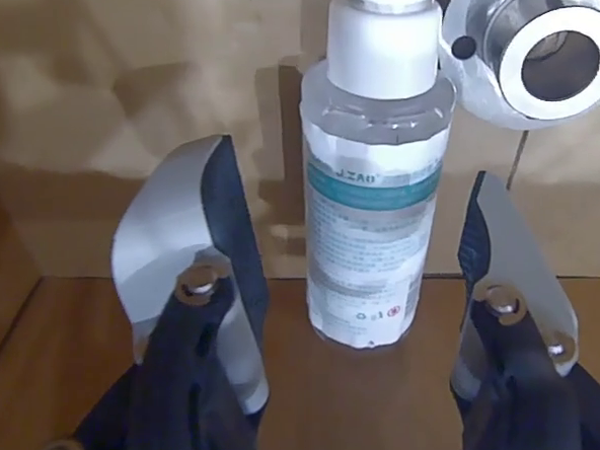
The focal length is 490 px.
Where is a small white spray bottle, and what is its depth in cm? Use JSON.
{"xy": [379, 99], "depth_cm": 11.3}
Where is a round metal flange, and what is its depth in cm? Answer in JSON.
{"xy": [545, 28], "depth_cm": 11.2}
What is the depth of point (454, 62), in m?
0.134
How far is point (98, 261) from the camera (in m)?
0.182
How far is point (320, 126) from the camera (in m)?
0.116
